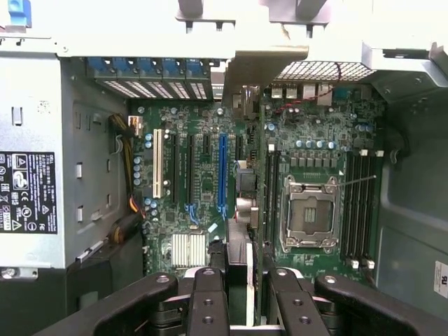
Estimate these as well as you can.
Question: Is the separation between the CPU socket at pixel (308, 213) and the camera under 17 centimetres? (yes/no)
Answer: No

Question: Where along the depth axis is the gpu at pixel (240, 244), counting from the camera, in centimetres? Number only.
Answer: 13.5

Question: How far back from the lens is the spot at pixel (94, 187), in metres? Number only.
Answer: 0.267

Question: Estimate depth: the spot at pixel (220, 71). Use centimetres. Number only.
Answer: 24.1

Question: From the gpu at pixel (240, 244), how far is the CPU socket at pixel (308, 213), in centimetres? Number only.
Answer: 24.6

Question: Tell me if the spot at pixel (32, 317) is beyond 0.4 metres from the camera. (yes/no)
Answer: No

